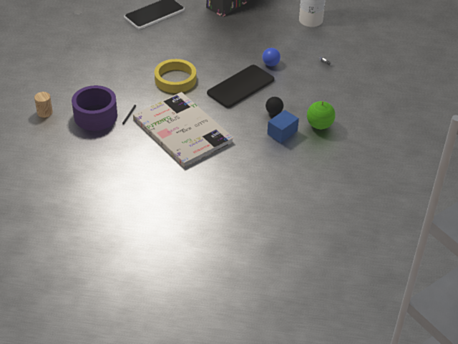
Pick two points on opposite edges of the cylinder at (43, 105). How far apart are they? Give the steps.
True size: about 5.6 cm
Edge pixels: (41, 92), (45, 117)
Size in pixels = sqrt((45 - 41)^2 + (117 - 92)^2) = 25 px
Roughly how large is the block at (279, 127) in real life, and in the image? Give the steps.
True size: about 6.7 cm
Edge pixels: (270, 135), (295, 116)
Size in pixels = sqrt((295 - 270)^2 + (135 - 116)^2) = 31 px
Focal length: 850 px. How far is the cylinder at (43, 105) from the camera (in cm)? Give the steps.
Depth = focal length * true size / size in pixels = 850 * 5.6 / 25 = 190.4 cm
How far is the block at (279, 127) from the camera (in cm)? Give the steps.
Depth = focal length * true size / size in pixels = 850 * 6.7 / 31 = 183.7 cm
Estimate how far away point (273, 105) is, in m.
1.837
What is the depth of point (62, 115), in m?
1.847
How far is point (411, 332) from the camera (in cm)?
145.9
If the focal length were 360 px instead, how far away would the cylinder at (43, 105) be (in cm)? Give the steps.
Depth = focal length * true size / size in pixels = 360 * 5.6 / 25 = 80.6 cm
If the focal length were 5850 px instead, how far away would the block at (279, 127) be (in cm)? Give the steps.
Depth = focal length * true size / size in pixels = 5850 * 6.7 / 31 = 1264.4 cm
